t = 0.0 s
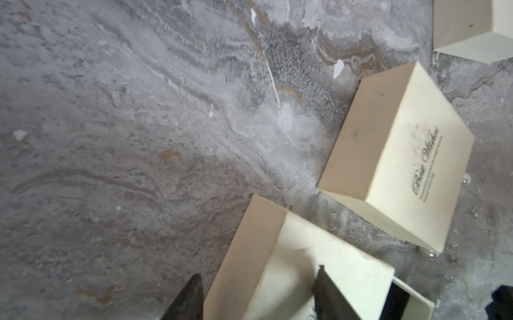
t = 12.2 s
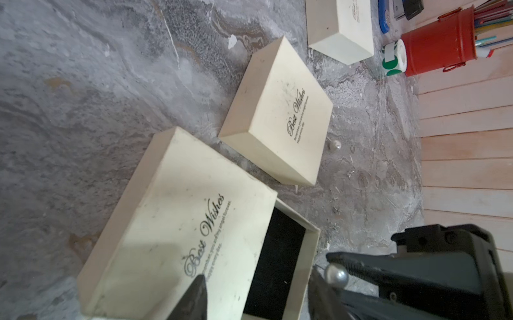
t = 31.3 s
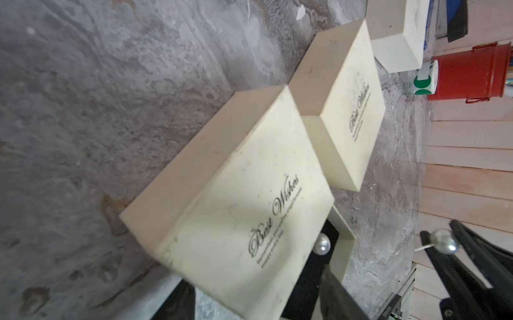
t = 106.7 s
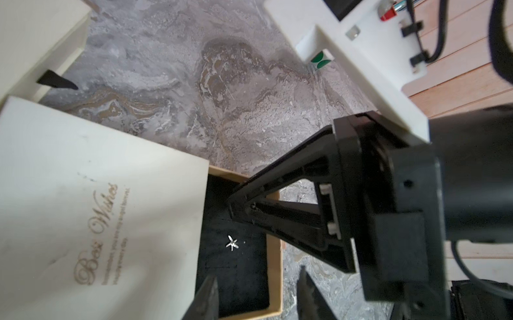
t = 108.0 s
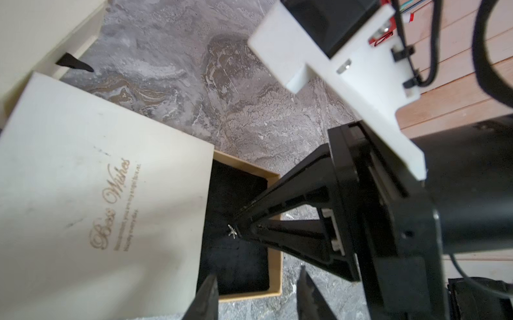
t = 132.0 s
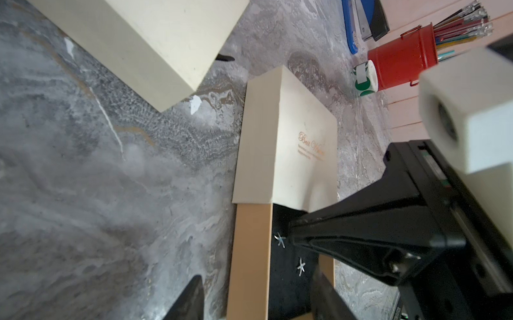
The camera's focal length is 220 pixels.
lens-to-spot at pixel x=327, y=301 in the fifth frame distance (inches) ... 10
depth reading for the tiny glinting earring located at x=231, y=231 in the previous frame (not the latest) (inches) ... 6
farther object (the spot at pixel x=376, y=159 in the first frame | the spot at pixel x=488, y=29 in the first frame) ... spot at pixel x=488, y=29 in the first frame
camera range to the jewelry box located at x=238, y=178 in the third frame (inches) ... 3
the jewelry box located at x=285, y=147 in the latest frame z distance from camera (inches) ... 6
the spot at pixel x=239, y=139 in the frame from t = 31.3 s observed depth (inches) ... 3
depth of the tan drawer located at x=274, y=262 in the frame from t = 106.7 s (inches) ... 7
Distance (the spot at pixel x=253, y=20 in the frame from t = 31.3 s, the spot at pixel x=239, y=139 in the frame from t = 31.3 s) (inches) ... 3
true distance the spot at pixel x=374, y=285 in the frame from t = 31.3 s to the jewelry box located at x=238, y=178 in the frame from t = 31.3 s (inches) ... 15
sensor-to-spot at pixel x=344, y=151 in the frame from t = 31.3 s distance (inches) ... 5
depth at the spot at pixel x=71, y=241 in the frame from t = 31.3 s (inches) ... 3
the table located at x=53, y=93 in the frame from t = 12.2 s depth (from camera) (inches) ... 4
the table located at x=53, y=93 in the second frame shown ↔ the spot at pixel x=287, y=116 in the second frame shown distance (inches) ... 5
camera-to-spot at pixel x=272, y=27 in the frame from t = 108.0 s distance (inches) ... 3
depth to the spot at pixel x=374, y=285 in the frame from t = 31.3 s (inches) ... 13
